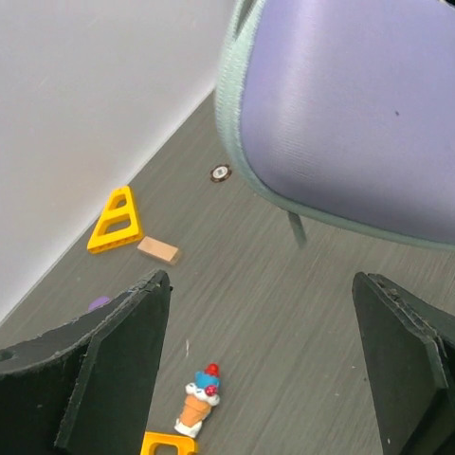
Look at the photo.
- jaw tips to the ice-cream toy near (198, 403) forward along the gripper's pointing direction: 2.4 inches
- TCP to the case near (407, 123) along tool axis: 0.6 inches
- the ice-cream toy near (198, 403) L/R of the gripper: Left
- the case near (407, 123) L/R of the gripper: Right
